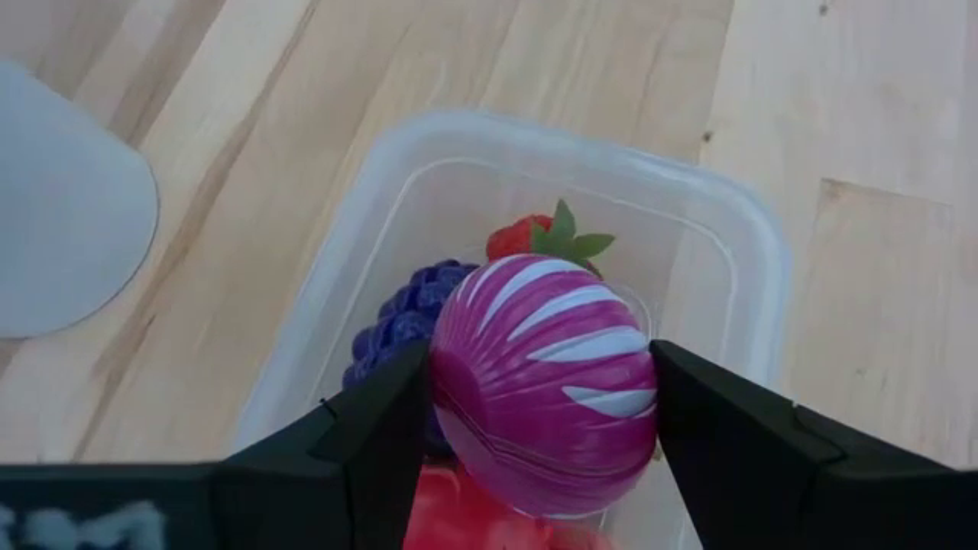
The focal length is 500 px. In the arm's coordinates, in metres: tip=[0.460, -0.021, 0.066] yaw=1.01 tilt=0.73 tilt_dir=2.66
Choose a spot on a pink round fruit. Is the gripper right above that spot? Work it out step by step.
Pink round fruit: pixel (541, 359)
Where the gripper would land: (536, 362)
Error right in the picture ≈ 0.000 m
Error up in the picture ≈ -0.004 m
Picture right, in the arm's axes = (cos(yaw), sin(yaw)) = (cos(1.01), sin(1.01)) = (0.532, 0.847)
Picture up, in the arm's axes = (-sin(yaw), cos(yaw)) = (-0.847, 0.532)
Move = error right · picture right + error up · picture up = 0.000 · (0.532, 0.847) + (-0.004) · (-0.847, 0.532) = (0.003, -0.002) m
Target = tip + move = (0.460, -0.021) + (0.003, -0.002) = (0.463, -0.023) m
Distance to move = √(0.003² + (-0.002)²) = 0.004 m
Lined up (within 0.02 m)? 0.004 < 0.02, so yes
